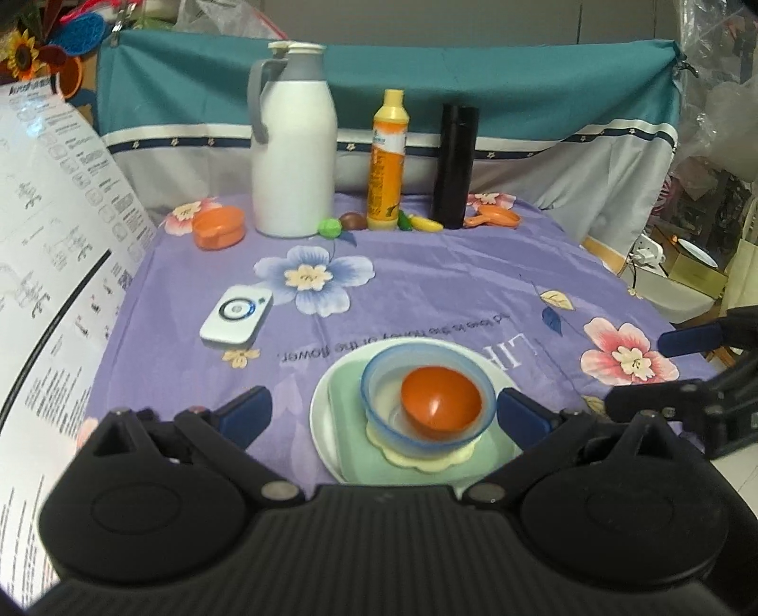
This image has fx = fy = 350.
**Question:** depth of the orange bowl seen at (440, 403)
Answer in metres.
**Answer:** roughly 0.276 metres

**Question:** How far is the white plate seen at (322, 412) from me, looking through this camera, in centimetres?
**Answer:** roughly 27.4 centimetres

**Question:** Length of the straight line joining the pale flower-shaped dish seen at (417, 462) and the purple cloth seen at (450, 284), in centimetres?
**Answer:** roughly 28.6 centimetres

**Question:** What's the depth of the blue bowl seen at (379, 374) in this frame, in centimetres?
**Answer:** roughly 26.7 centimetres

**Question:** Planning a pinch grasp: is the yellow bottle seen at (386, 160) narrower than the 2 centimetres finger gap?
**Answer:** no

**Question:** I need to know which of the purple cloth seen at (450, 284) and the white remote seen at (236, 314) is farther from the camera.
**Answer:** the purple cloth

